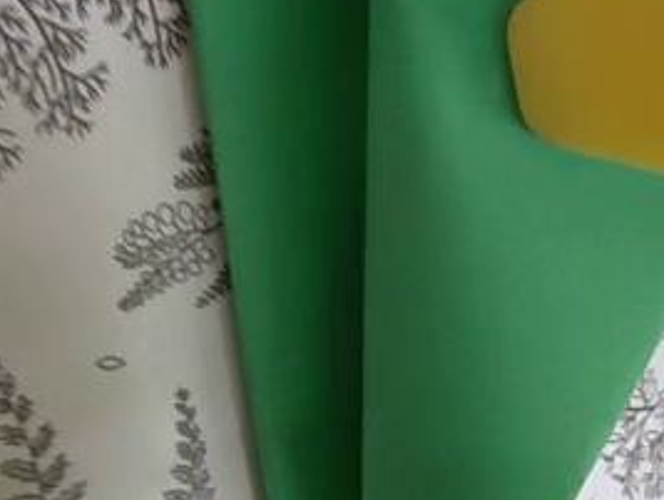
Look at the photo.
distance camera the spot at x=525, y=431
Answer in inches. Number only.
4.5

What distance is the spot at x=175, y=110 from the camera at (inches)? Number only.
4.7

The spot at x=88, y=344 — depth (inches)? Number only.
4.5

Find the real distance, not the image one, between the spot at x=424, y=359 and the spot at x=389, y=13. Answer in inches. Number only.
1.6

